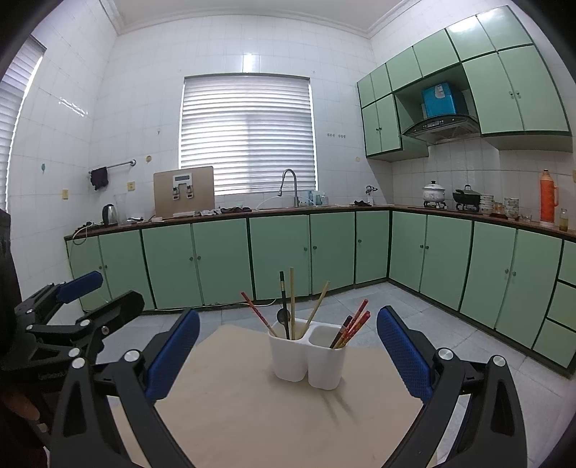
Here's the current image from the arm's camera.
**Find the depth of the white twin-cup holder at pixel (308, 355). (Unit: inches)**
It's roughly 14 inches from the lens.

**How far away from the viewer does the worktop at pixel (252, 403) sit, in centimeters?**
Depth: 34 centimeters.

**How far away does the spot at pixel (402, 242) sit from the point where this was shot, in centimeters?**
Approximately 189 centimeters.

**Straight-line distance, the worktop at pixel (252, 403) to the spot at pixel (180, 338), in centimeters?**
I get 36 centimeters.

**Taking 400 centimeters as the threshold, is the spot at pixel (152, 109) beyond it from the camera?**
no

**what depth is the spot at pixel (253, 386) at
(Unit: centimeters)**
39 centimeters or so.

